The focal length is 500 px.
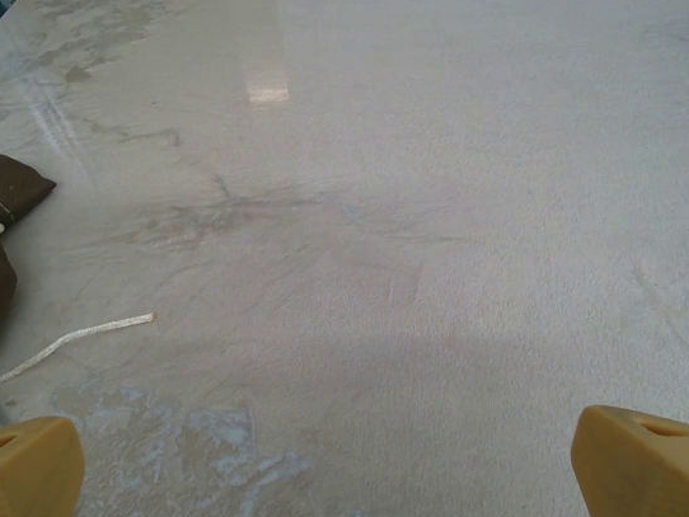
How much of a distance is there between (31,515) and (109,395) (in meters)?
0.093

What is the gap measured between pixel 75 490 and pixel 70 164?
0.198m

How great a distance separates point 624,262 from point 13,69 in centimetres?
36.1

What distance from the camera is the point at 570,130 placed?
0.241m

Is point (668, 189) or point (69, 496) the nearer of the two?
point (69, 496)

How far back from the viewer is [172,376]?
0.170 meters

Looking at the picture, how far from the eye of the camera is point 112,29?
32.9cm

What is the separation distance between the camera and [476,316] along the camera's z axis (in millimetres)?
180

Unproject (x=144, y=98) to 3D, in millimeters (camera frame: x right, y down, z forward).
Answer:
(-115, -92, 276)

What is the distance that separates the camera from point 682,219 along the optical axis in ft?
0.668

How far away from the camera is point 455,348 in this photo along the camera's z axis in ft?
0.565

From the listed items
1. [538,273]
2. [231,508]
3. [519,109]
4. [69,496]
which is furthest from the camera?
[519,109]

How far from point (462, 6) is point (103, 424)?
0.313 m

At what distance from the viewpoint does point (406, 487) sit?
0.146 m

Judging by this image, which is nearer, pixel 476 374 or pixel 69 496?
pixel 69 496

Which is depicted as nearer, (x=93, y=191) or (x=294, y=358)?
(x=294, y=358)

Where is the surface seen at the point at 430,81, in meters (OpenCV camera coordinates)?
(0.047, -0.096, 0.271)

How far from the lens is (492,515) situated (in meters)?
0.140

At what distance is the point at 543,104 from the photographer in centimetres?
25.4

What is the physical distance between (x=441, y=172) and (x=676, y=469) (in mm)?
170

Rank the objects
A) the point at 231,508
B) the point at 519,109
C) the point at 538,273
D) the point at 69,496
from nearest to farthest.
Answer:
the point at 69,496 < the point at 231,508 < the point at 538,273 < the point at 519,109

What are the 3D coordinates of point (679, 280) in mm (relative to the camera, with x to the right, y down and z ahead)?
(122, 8, 186)

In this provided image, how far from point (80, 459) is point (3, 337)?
0.385ft
